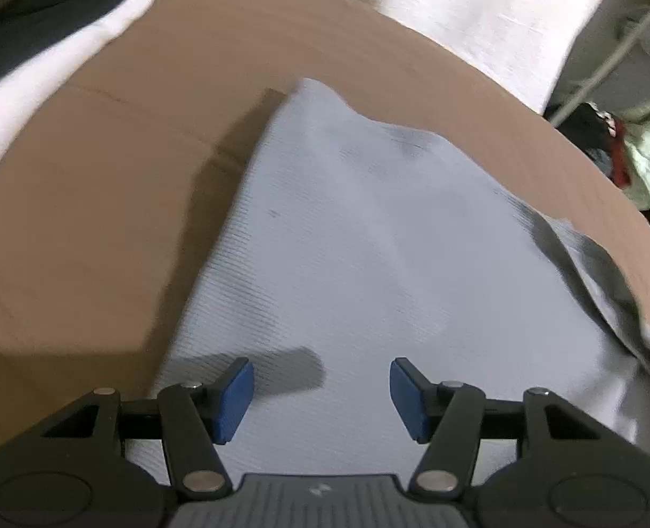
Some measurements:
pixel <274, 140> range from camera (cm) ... 22.4
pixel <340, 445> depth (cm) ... 16.8
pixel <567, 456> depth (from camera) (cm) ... 6.0
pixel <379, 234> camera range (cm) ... 23.0
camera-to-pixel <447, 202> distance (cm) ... 27.8
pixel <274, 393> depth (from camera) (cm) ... 16.7
